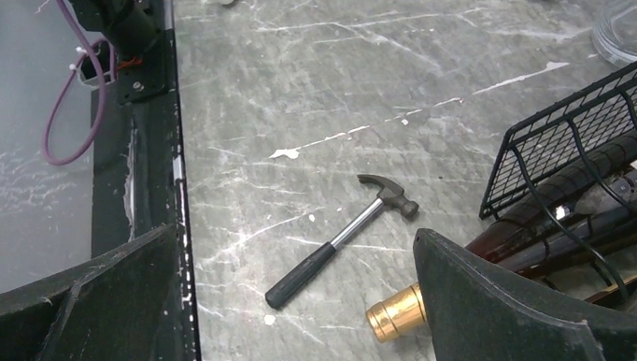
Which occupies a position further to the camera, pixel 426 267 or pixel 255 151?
pixel 255 151

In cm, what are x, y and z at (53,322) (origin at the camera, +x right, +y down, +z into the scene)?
(-5.2, 2.8, 7.8)

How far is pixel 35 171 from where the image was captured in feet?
1.715

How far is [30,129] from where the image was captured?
21.99 inches

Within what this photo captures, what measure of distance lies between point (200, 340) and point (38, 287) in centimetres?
33.1

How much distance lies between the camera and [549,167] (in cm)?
37.8

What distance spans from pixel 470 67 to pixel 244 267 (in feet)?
1.060

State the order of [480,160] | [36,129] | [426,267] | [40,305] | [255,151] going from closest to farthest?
[40,305], [426,267], [480,160], [255,151], [36,129]

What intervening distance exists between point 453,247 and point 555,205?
0.235 metres

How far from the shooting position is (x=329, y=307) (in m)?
0.373

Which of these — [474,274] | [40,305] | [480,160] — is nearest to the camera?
[40,305]

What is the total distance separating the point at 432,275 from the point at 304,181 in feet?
1.024

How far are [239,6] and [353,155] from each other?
11.73 inches

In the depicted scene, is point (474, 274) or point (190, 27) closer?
point (474, 274)

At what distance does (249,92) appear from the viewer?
502mm

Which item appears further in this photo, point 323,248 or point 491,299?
point 323,248

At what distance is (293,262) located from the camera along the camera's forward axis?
39.9 cm

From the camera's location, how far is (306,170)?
1.438 feet

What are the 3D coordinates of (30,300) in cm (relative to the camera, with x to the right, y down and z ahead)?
(-5.8, 2.4, 7.9)

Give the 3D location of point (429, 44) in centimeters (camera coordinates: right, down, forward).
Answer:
(12.8, -15.7, 47.3)

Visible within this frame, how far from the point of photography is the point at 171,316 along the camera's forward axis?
1.316 feet

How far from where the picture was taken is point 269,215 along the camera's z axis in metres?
0.425

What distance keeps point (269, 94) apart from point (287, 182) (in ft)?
0.404
